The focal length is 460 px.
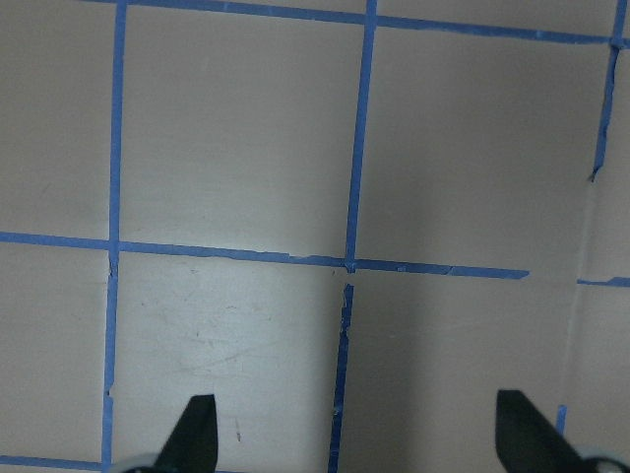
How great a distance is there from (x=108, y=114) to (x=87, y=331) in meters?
0.22

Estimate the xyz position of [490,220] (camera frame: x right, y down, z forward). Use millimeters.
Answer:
(178, -19, 469)

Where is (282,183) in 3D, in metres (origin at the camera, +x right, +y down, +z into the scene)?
(-0.036, -0.055, 0.461)

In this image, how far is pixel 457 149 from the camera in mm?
461

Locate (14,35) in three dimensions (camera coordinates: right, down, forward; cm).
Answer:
(-29.6, -19.7, 44.2)

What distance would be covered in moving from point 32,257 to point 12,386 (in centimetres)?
14.0

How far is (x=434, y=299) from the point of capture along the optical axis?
18.76 inches

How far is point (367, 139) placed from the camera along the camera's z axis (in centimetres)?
45.9

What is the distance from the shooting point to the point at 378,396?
0.49 metres

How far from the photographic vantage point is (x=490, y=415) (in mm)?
491

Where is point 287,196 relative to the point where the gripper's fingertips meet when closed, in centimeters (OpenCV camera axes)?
(-4.3, -10.0, 30.3)

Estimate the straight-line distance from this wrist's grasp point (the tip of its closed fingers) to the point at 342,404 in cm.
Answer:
34.8

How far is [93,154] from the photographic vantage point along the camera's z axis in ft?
1.49

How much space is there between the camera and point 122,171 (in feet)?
1.50

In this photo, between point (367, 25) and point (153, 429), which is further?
point (153, 429)

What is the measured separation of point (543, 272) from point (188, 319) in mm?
373

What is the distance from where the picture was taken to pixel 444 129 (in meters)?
0.46

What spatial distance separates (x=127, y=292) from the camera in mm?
470

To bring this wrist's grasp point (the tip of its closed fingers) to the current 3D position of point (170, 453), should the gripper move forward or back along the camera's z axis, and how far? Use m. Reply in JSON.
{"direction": "back", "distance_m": 0.048}

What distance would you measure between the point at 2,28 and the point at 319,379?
47.2 centimetres

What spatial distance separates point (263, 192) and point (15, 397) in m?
0.34

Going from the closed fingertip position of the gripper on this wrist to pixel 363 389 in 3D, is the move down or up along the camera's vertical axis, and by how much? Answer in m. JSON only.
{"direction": "down", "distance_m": 0.103}

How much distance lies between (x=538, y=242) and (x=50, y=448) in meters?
0.56

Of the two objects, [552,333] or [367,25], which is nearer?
[367,25]
